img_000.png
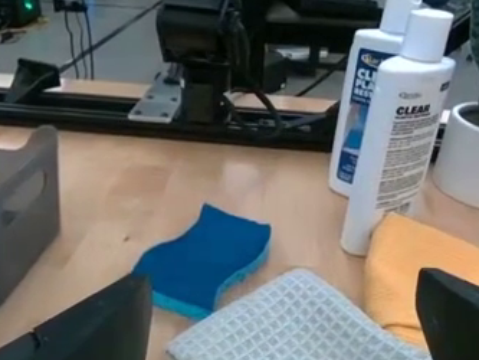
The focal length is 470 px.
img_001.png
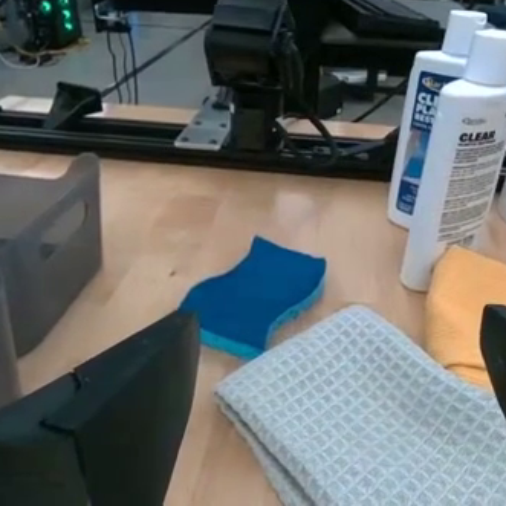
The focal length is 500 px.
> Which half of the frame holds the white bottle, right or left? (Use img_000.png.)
right
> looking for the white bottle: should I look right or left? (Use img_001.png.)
right
